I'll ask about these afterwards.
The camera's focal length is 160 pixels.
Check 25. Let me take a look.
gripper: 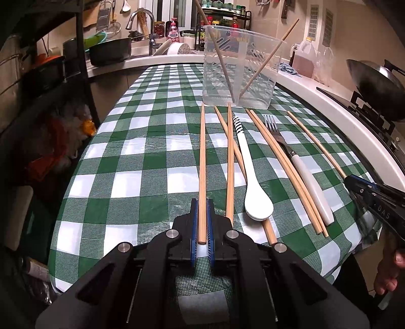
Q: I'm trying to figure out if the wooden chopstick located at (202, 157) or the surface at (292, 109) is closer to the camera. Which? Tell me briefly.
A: The wooden chopstick located at (202, 157), I think.
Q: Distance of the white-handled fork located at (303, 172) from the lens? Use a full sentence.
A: The camera is 0.157 meters from the white-handled fork located at (303, 172).
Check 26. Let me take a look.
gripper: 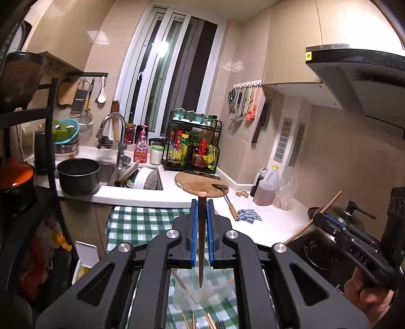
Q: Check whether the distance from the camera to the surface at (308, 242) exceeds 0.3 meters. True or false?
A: true
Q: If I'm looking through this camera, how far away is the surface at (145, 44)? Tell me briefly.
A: Close to 0.971 meters.
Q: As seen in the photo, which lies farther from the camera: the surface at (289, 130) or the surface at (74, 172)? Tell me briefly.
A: The surface at (289, 130) is further.
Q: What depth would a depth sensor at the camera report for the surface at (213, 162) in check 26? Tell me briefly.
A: Roughly 1.217 meters from the viewpoint.
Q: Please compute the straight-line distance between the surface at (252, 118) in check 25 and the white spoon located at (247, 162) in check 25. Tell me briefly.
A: Somewhere around 0.124 meters.
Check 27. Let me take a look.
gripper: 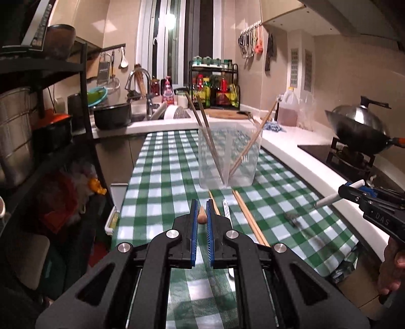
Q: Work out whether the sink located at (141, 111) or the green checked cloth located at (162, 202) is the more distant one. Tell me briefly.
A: The sink is farther.
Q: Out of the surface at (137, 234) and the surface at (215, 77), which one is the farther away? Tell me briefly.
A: The surface at (215, 77) lies farther out.
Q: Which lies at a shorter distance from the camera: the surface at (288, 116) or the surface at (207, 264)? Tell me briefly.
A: The surface at (207, 264), it seems.
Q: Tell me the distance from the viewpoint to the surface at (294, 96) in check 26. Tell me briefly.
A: Its depth is about 0.819 meters.
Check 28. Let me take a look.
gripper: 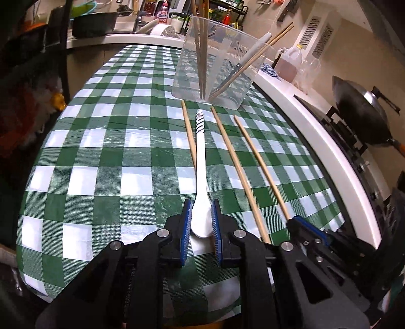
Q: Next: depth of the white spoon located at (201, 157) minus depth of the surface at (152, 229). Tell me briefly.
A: 0.058 meters behind.
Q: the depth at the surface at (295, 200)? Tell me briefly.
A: It's roughly 0.195 meters from the lens.
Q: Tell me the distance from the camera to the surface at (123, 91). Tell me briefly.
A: 0.230 meters or so.
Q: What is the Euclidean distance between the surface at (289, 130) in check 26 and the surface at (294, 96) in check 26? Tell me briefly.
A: ~0.234 meters
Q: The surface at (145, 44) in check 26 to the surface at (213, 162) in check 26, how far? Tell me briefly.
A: Approximately 1.187 meters.
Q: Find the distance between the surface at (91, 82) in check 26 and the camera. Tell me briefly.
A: It's roughly 0.825 meters from the lens.
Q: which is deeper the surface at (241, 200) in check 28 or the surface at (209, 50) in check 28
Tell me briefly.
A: Probably the surface at (209, 50) in check 28.
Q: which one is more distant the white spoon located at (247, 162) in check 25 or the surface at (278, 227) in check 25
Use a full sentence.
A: The more distant is the white spoon located at (247, 162) in check 25.
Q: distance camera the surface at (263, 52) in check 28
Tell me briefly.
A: 0.210 meters or so.
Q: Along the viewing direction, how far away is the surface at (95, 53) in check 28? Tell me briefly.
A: 0.444 meters or so.
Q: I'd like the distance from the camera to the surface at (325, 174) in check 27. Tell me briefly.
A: Approximately 0.340 meters.
